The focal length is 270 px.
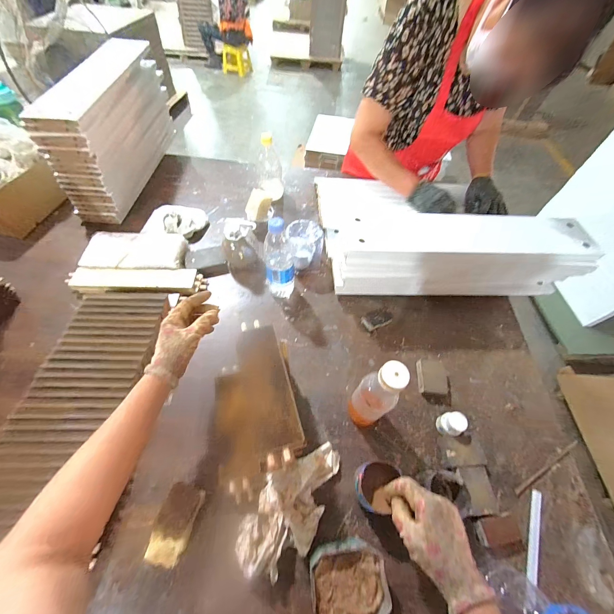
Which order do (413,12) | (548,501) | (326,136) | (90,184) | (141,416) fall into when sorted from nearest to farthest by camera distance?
(141,416) → (548,501) → (413,12) → (90,184) → (326,136)

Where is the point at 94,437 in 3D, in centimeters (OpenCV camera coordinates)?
(-25.2, 15.5, 31.9)

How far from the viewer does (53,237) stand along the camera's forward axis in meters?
0.756

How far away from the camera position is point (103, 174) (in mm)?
680

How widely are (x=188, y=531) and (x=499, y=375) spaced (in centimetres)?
65.5

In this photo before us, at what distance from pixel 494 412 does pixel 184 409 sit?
0.619 metres

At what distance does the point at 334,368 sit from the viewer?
58.3cm

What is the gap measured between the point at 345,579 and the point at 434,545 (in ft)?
0.482

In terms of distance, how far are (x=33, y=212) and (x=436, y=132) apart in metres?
1.130

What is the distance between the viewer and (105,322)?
0.563m

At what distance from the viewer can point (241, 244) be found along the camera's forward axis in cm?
65.6

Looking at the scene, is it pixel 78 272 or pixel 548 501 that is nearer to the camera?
pixel 548 501

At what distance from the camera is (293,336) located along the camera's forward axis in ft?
2.032

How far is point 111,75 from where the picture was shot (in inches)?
26.96

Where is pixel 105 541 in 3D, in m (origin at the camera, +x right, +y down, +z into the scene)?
(-0.304, 0.355, 0.407)

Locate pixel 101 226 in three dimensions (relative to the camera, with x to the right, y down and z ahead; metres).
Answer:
(-0.597, -0.235, 0.780)

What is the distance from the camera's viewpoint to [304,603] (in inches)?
15.14

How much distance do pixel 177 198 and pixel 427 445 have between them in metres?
0.935

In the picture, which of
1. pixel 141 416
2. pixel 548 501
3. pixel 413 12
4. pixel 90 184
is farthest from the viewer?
pixel 90 184

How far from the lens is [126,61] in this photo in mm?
746

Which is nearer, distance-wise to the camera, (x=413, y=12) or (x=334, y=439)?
(x=334, y=439)

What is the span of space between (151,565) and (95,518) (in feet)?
0.613

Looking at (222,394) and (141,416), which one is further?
(222,394)
